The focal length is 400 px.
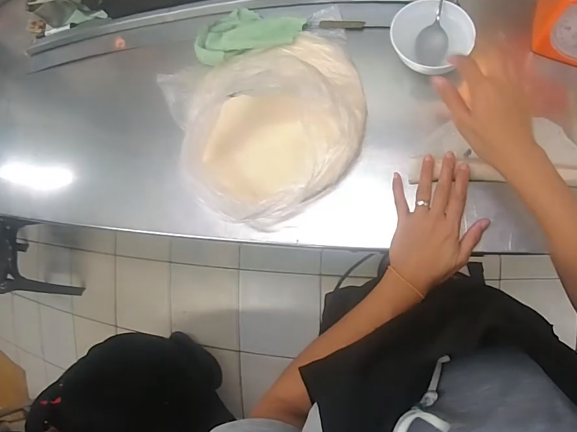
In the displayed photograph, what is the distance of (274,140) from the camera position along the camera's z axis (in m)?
0.51

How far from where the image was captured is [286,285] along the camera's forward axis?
55.14 inches

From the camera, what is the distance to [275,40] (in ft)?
1.72

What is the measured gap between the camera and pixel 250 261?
1439 millimetres

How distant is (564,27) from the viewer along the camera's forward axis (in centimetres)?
36.9

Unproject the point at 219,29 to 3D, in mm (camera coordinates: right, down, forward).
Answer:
(-116, -266, 534)

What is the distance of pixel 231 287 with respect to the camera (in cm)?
147.5

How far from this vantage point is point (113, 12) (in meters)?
0.64

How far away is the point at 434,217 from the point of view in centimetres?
42.4

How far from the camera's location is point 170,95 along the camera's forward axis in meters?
0.54
